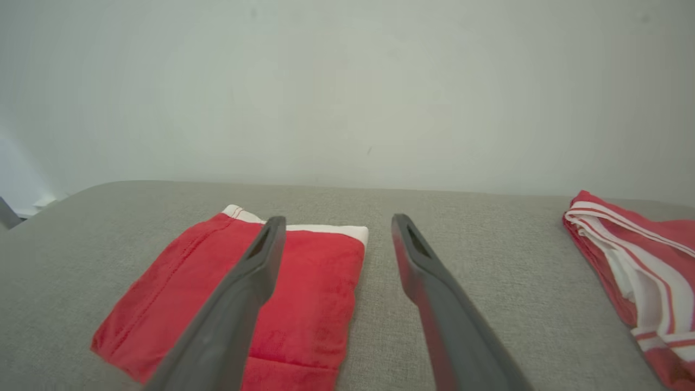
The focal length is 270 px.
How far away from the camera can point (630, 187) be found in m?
0.440

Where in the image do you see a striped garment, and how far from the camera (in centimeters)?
[635,260], 20.2 centimeters

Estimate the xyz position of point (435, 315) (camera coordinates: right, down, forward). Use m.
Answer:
(0.024, 0.027, 0.071)

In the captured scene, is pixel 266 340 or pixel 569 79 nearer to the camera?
pixel 266 340

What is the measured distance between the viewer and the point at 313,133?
0.527 meters

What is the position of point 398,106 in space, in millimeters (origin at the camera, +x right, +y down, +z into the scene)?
(88, -193, 463)

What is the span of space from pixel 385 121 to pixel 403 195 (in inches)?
7.14

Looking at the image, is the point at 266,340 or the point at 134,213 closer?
the point at 266,340

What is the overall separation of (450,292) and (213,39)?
0.595 meters

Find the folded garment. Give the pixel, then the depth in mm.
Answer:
[321,282], 186 mm

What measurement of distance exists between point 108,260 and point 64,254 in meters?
0.086

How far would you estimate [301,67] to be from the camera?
1.526 feet

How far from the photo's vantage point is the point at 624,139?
40.6 cm

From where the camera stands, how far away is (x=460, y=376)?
0.057m

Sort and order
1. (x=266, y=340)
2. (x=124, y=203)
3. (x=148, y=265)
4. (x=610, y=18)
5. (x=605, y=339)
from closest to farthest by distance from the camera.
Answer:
(x=266, y=340) → (x=605, y=339) → (x=148, y=265) → (x=610, y=18) → (x=124, y=203)

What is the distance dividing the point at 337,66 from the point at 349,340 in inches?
17.10

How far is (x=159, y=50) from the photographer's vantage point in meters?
0.506

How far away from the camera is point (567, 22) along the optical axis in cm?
35.0

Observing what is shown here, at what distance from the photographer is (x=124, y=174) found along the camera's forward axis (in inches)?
28.03
